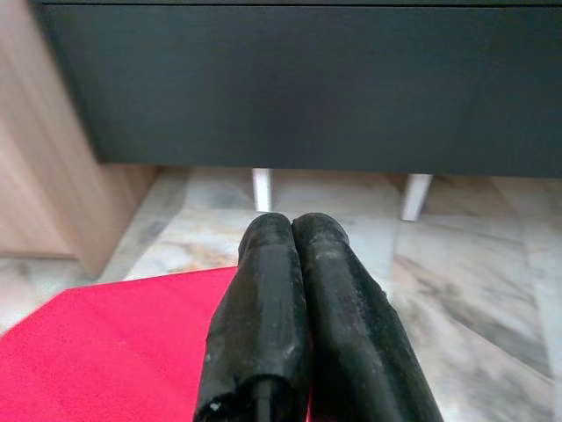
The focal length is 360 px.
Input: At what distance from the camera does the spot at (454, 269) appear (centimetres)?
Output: Approximately 82.1 cm.
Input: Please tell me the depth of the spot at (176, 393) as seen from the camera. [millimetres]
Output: Approximately 208 mm.
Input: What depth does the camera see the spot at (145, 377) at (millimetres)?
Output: Approximately 216 mm.
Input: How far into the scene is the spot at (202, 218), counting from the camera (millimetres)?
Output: Approximately 969 mm.
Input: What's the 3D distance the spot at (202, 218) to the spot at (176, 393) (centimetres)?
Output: Approximately 77.9 cm.
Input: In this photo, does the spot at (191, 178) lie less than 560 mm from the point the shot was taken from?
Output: No.
